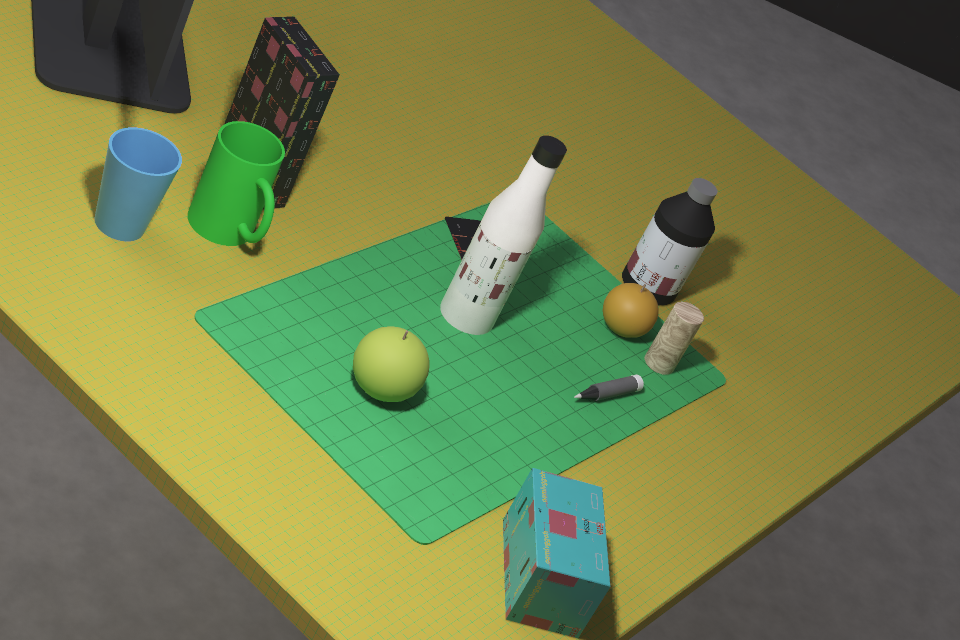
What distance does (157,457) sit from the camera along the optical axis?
1839 mm

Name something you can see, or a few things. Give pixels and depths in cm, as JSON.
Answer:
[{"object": "bottle", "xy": [502, 244], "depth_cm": 206.8}, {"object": "marker", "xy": [612, 388], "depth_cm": 213.7}]

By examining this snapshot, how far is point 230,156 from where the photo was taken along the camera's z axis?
2.034 metres

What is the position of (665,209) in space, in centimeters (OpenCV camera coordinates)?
(20.3, -12.1, 225.9)

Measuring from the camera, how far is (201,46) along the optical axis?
2.351 meters

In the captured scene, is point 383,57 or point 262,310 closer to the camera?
point 262,310

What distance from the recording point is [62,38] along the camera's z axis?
2.242 metres

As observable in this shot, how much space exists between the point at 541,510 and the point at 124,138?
55.7 centimetres

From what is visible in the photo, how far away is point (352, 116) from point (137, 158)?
0.378 meters

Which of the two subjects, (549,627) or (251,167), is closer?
(549,627)

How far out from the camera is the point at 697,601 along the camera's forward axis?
11.160 feet

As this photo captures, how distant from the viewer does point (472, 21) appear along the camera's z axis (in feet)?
8.619

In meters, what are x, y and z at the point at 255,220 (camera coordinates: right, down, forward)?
(-0.228, -0.101, 2.099)

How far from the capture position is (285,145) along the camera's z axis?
6.929ft

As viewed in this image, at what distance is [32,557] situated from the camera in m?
2.933

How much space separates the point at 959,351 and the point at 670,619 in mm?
1006

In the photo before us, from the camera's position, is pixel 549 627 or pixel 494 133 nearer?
pixel 549 627

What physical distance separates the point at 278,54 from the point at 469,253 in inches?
11.01
